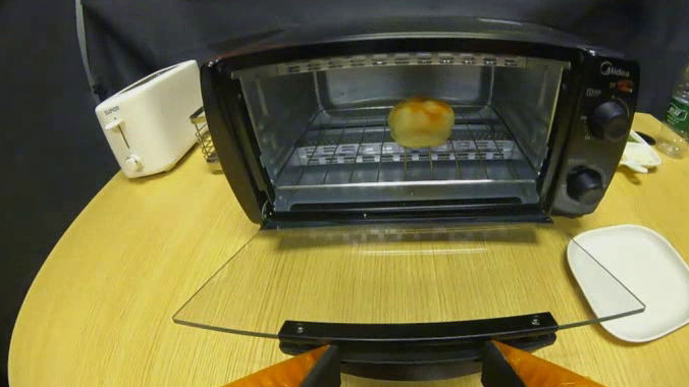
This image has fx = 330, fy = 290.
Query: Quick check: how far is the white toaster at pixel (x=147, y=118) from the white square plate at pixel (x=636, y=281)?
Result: 61 cm
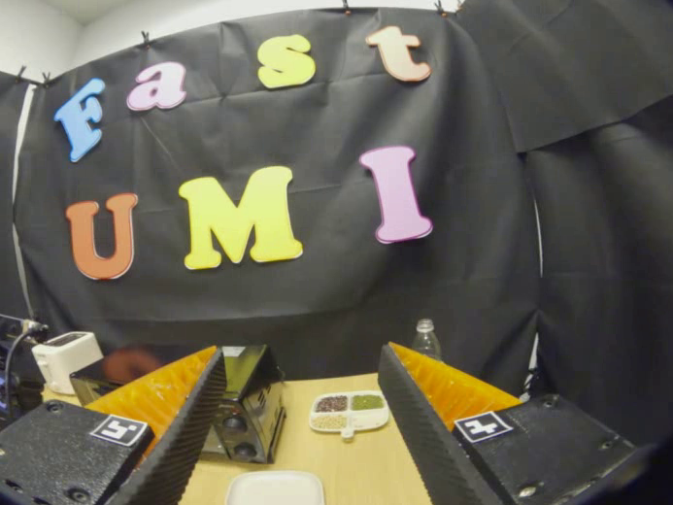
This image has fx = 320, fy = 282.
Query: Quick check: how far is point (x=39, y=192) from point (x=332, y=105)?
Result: 113 cm
